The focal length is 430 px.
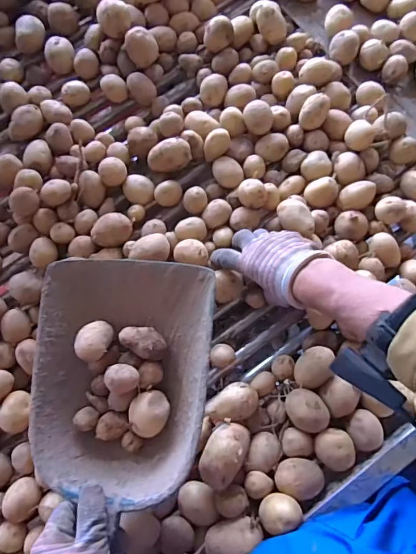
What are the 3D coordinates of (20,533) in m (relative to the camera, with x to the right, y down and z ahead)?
(-0.211, 0.288, 0.485)

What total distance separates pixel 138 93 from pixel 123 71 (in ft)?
0.166

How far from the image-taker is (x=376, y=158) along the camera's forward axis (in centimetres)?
59.3

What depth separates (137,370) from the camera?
45.2cm

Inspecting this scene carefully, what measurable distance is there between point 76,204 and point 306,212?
1.021ft

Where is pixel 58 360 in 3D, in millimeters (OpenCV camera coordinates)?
(-160, 89, 463)

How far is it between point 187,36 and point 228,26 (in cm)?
7.5

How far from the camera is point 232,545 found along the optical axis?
1.473 ft

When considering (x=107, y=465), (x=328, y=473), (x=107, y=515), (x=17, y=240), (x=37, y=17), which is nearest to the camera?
(x=107, y=515)

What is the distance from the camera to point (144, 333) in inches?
17.80

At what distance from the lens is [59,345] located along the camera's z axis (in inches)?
18.23

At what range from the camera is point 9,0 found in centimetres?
68.5

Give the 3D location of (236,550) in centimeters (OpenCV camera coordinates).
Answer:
(2.9, 28.3, 44.7)

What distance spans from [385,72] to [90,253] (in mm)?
493

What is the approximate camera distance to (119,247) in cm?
57.7

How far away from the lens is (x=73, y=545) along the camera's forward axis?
38.3 centimetres

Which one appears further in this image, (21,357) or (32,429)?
(21,357)

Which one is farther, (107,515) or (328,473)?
(328,473)

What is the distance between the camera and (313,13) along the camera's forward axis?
2.236ft

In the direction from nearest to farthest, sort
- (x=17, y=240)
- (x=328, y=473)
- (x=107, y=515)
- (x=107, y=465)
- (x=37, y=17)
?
(x=107, y=515)
(x=107, y=465)
(x=328, y=473)
(x=17, y=240)
(x=37, y=17)

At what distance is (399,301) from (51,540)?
378 mm

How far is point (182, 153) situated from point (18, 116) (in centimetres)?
24.6

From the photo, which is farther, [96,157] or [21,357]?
[96,157]
